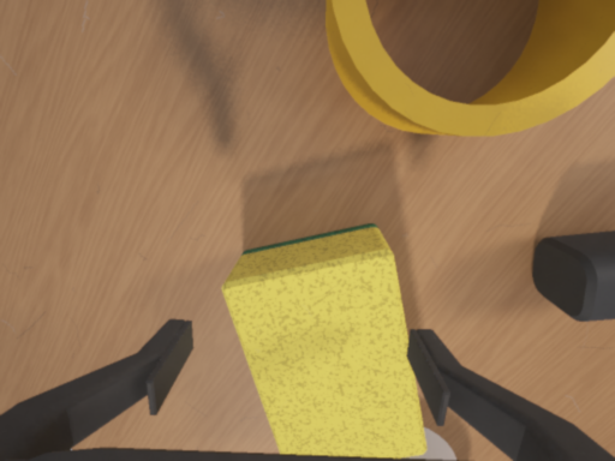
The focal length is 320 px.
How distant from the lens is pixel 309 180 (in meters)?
0.154

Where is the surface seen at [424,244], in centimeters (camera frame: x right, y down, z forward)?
(5.9, 0.7, 16.1)

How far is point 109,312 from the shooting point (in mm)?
181

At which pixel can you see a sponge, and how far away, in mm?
(328, 343), 136 mm

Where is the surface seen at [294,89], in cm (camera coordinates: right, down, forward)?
(-0.6, -6.2, 14.2)

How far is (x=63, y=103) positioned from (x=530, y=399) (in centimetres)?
29.1

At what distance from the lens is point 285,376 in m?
0.142

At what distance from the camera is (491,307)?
171 mm

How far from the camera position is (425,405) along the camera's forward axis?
19.2 centimetres

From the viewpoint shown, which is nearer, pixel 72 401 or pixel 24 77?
pixel 72 401

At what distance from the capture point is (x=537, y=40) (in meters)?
0.126

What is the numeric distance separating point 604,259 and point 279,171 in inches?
5.44

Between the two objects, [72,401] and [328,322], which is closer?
[72,401]

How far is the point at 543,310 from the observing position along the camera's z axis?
0.170 meters

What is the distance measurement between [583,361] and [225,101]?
0.765ft

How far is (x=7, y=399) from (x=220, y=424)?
0.443 feet

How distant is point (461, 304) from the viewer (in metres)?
0.171

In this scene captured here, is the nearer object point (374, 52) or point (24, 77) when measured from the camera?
point (374, 52)
